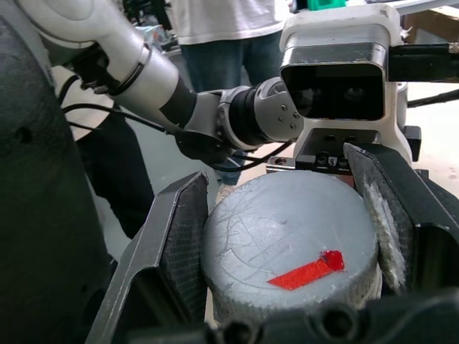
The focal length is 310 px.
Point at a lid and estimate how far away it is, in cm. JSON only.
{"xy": [289, 236], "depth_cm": 8.0}
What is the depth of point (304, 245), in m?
0.077
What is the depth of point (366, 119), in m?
0.149
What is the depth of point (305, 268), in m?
0.072
